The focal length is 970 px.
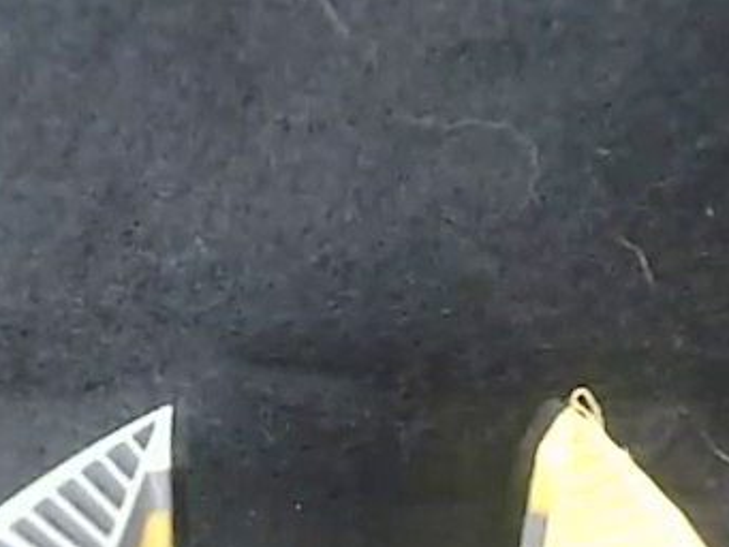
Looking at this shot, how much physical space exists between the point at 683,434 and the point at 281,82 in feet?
0.229

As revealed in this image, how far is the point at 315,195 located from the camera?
122mm

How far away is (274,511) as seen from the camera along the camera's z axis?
135 mm

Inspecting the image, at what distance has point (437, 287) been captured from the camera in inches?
4.99

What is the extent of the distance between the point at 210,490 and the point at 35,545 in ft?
0.130

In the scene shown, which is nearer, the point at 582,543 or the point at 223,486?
the point at 582,543

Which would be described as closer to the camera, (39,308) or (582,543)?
(582,543)

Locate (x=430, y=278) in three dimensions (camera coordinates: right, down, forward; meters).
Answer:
(0.008, 0.001, 0.126)

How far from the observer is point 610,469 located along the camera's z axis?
4.47 inches

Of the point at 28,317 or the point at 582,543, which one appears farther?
the point at 28,317

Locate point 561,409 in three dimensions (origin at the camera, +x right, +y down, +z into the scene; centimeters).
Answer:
(2.5, 1.7, 12.8)

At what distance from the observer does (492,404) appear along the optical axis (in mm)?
132

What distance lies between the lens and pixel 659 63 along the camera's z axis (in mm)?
120

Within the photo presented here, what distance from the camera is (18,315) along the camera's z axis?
0.125 m

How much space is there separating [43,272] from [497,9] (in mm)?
65

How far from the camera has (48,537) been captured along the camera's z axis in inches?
3.83

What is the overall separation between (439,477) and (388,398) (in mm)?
14

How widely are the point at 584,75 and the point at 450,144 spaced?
0.017m

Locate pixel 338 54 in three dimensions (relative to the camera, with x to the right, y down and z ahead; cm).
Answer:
(-0.3, -2.6, 11.7)

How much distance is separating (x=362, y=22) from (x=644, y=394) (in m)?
0.060

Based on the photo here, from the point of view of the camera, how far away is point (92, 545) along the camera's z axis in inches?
3.82
